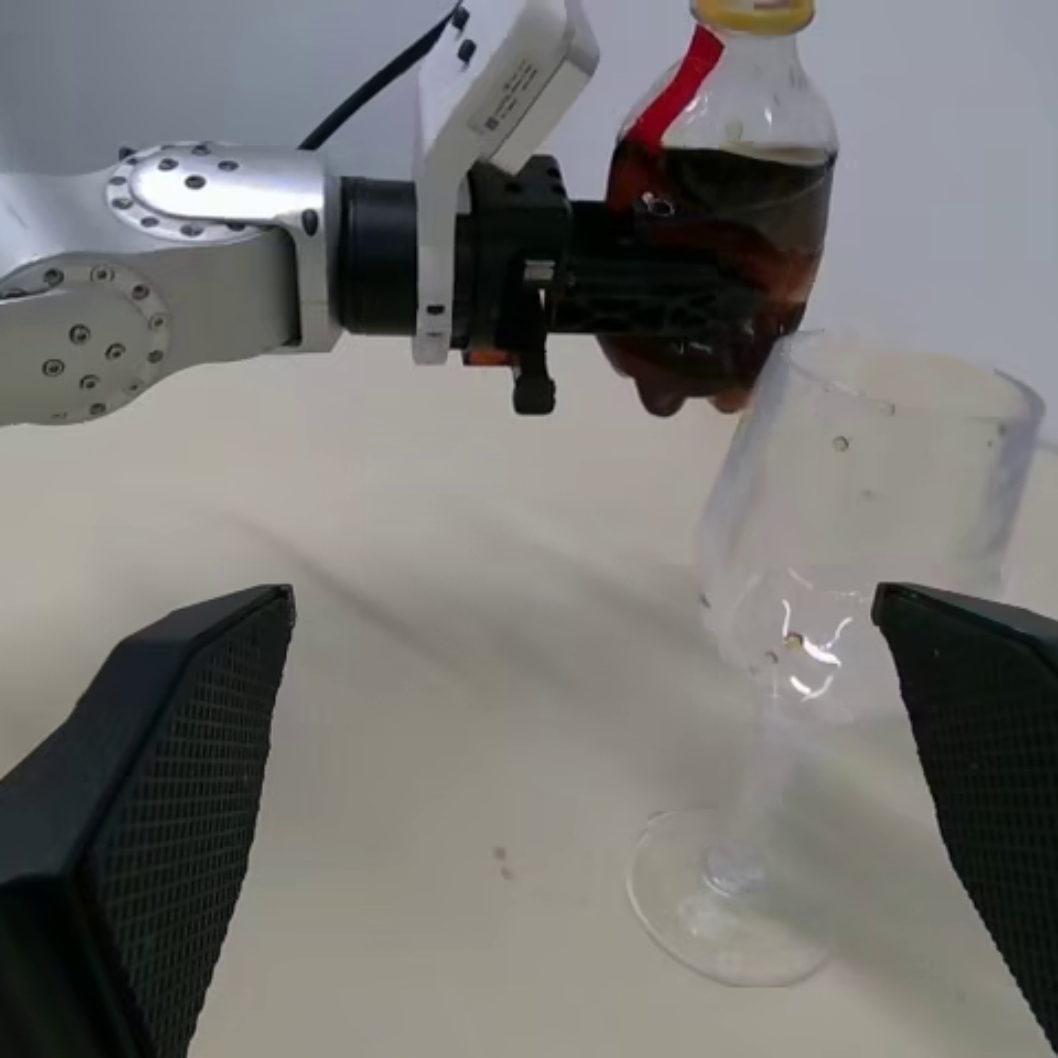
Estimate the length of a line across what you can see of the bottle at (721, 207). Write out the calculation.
Actual size ~ 6.9 cm
Edge pixels: (606, 204), (827, 211)
Size in pixels = sqrt((827 - 606)**2 + (211 - 204)**2) = 221 px
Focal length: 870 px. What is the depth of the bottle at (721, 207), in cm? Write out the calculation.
Distance = focal length * actual size / size in pixels = 870 * 6.9 / 221 = 27.2 cm
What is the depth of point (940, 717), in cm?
9.1
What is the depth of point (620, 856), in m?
0.29
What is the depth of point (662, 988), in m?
0.25
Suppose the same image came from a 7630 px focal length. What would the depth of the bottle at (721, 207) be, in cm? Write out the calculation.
Distance = focal length * actual size / size in pixels = 7630 * 6.9 / 221 = 238.2 cm
